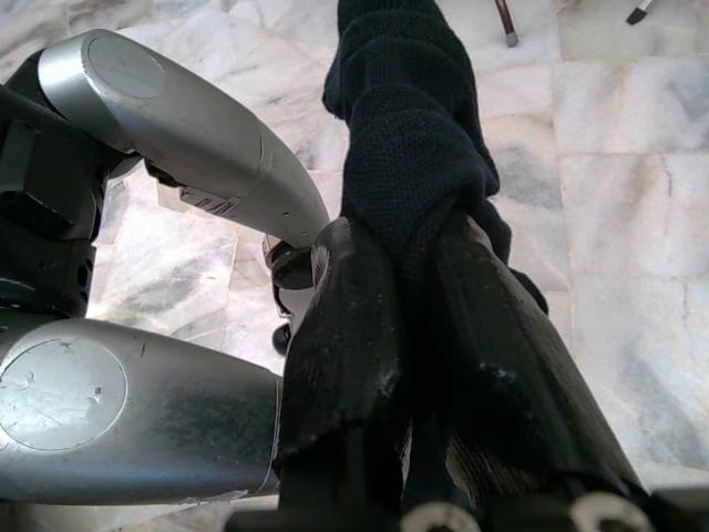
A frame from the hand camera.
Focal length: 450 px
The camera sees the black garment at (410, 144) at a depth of 8.1 centimeters.
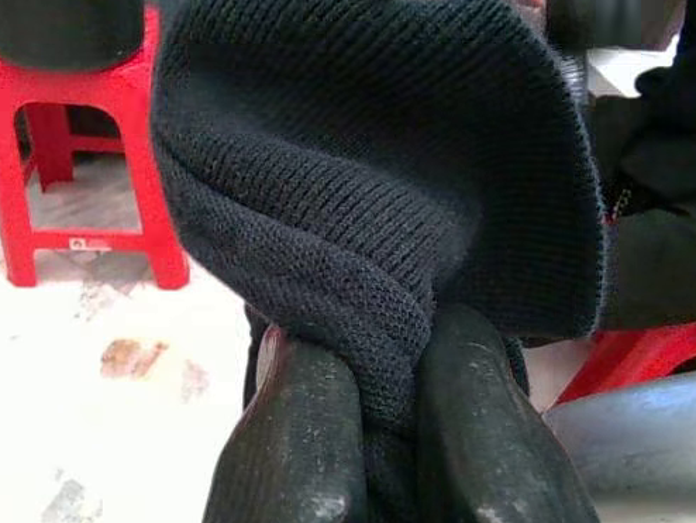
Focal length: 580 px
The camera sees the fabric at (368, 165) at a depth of 8.7 centimeters.
